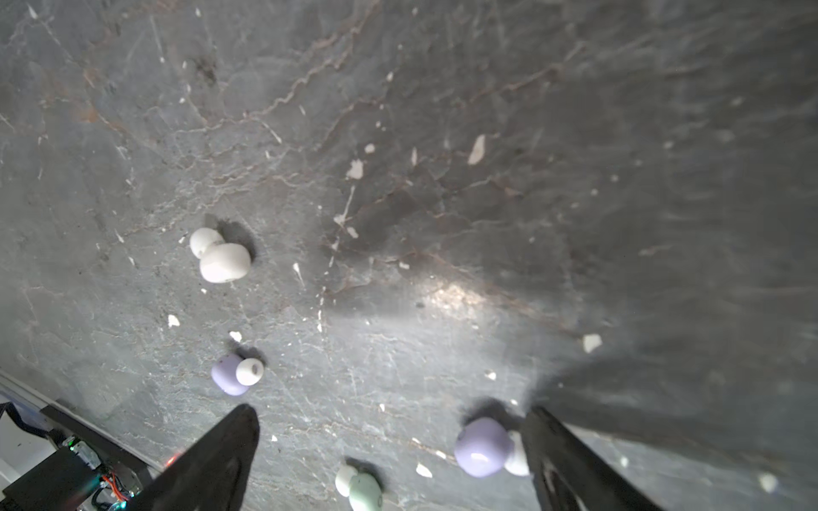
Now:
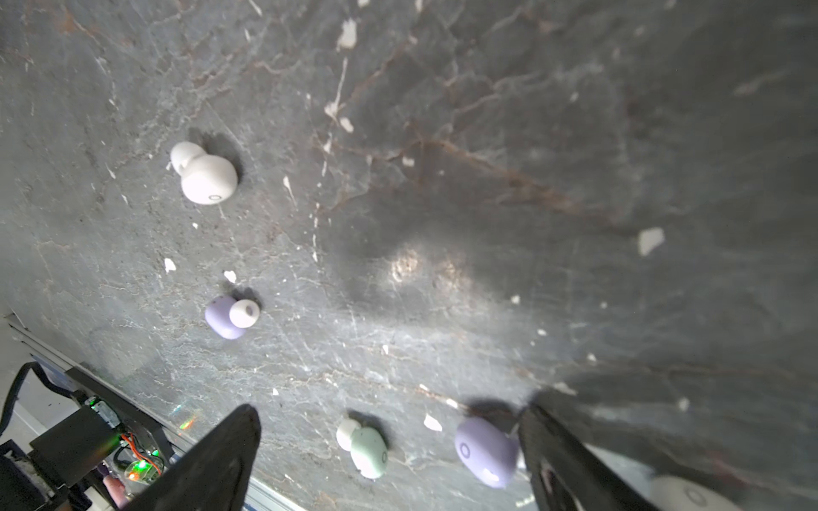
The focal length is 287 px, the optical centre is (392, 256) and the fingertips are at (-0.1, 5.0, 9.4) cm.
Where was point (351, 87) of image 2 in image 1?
[357, 206]
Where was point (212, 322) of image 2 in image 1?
[218, 378]
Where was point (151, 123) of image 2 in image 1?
[167, 204]
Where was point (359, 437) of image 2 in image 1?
[357, 485]
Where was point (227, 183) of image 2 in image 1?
[243, 268]
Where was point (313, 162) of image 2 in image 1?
[322, 255]
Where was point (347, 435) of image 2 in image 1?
[346, 482]
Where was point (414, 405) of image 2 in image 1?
[407, 455]
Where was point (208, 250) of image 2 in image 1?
[215, 312]
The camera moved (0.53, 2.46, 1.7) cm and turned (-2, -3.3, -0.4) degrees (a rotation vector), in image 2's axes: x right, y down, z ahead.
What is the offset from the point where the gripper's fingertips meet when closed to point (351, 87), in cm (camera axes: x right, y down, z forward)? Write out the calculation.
In image 1: (357, 206)
Lens distortion: small
Without the rotation = (357, 206) rotated by (2, 3.3, 0.4) degrees = (374, 196)
Shift in y = 196 - 87 = 109 px
Pixels from centre = 196 - 256 = -60 px
Depth = (focal length * move down - pixels from centre * move ahead) / shift = (287 * 2.46 - (-60) * 1.7) / 109 = (706.02 - (-102)) / 109 = 808.02 / 109 = 7.4 cm
Right of the camera: about -1.0 cm
Down from the camera: about -4.1 cm
From the fingertips = (right, down, depth) - fingertips = (-1.0, -4.1, 7.4) - (-0.1, 5.0, 9.4) = (-0.9, -9.1, -2.0) cm
Between the fingers? no
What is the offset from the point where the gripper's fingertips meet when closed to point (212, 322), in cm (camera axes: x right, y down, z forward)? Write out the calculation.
In image 1: (218, 378)
Lens distortion: small, but non-square pixels can throw off triangulation
Depth by eye: about 13.6 cm
Right of the camera = (x - centre x) * depth / focal length = (212 - 392) * 13.6 / 287 = -8.5 cm
Down from the camera = (y - centre y) * depth / focal length = (322 - 256) * 13.6 / 287 = 3.1 cm
From the fingertips = (right, down, depth) - fingertips = (-8.5, 3.1, 13.6) - (-0.1, 5.0, 9.4) = (-8.4, -1.9, 4.2) cm
Between the fingers? no
